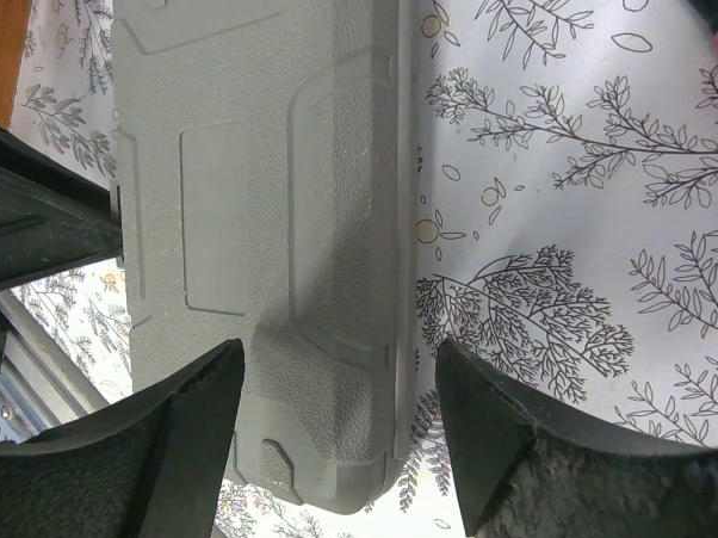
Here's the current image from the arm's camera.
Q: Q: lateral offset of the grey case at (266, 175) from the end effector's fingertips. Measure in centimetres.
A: Left 2.3 cm.
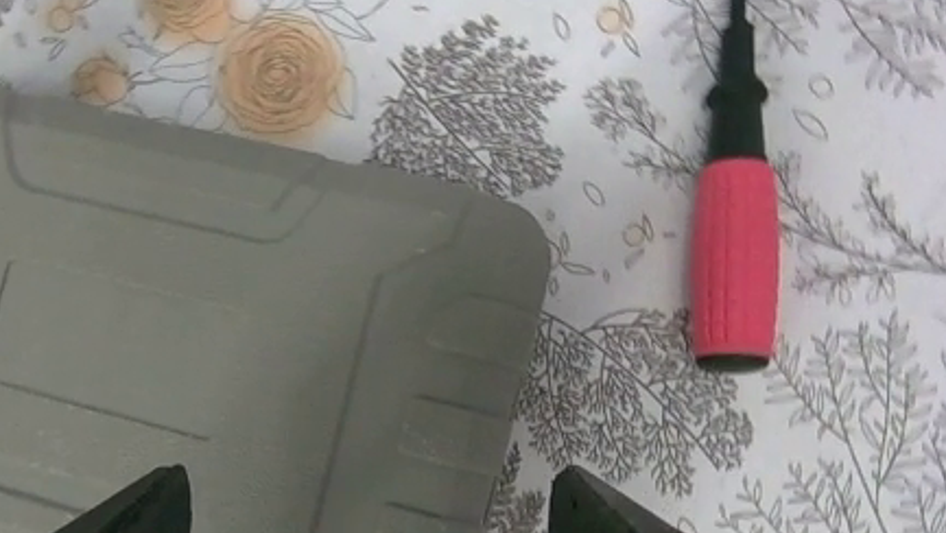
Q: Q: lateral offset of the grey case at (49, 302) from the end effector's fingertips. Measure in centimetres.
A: Left 8.0 cm.
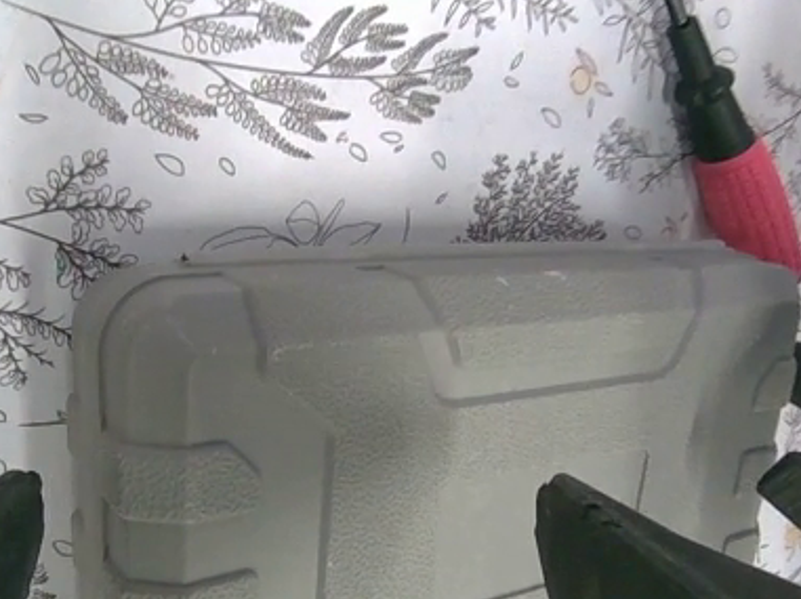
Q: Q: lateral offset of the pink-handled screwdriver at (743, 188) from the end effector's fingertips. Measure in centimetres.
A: Right 13.7 cm.
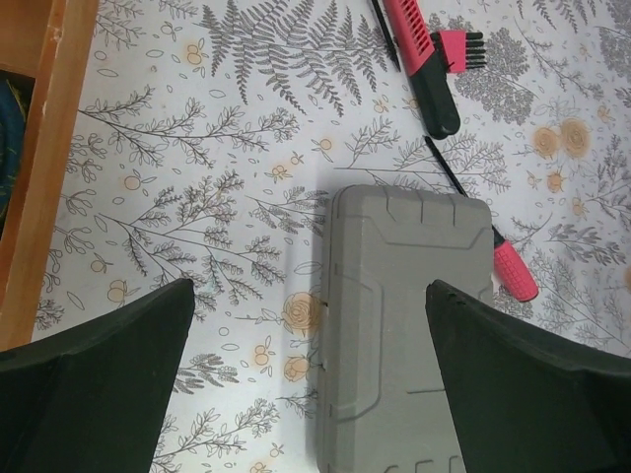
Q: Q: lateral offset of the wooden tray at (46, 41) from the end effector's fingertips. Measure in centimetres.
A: Left 12.7 cm.
